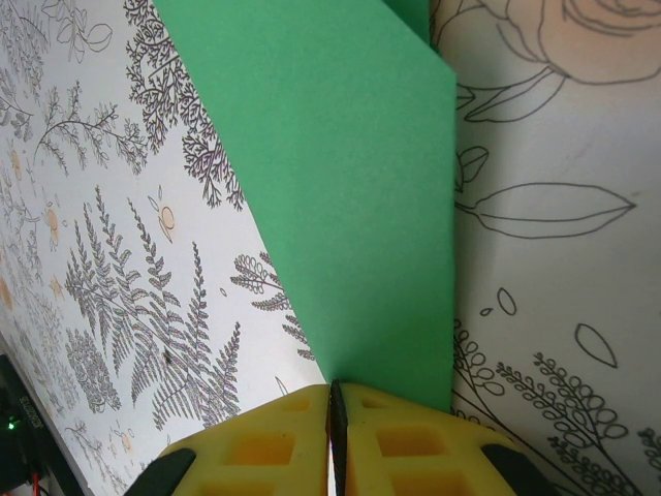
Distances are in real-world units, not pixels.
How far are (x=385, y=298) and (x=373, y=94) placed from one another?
3.7cm

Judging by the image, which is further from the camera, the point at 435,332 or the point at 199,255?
the point at 199,255

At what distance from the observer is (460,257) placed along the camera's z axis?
6.8cm

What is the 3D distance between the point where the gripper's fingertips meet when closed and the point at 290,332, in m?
0.020

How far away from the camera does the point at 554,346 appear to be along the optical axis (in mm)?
61

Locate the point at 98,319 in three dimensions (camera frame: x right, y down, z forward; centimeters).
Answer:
(-11.5, 3.5, 19.6)

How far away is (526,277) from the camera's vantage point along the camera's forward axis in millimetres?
62

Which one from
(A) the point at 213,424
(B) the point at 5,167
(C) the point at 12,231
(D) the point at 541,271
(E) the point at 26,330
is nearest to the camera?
(D) the point at 541,271

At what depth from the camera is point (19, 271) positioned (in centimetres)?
29.0

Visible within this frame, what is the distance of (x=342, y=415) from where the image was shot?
0.075m

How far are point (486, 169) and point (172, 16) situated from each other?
8.4cm

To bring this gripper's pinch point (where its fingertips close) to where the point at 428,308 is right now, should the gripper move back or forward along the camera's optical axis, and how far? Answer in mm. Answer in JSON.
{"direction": "back", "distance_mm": 20}

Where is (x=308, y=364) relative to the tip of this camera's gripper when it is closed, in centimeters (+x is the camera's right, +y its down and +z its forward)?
(-0.7, -0.7, 0.6)

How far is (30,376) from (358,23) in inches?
16.22

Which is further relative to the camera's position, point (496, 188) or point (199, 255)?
point (199, 255)

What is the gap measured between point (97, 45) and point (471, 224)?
5.67 inches

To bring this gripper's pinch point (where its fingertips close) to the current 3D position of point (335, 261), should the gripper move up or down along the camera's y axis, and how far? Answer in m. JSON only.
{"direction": "up", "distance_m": 0.033}

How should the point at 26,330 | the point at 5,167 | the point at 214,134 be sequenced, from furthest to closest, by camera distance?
the point at 26,330, the point at 5,167, the point at 214,134

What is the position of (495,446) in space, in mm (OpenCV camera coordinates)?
(25, 31, 62)

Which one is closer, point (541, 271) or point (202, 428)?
point (541, 271)

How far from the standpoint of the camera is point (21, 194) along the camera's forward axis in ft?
0.799

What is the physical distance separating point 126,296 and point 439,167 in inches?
5.86

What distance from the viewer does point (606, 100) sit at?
5.1 centimetres

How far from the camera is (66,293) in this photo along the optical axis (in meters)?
0.222

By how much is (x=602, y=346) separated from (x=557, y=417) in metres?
0.014

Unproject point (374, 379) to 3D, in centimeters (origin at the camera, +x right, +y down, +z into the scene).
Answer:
(0.9, 2.8, 8.5)

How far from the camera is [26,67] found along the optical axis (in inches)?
7.49
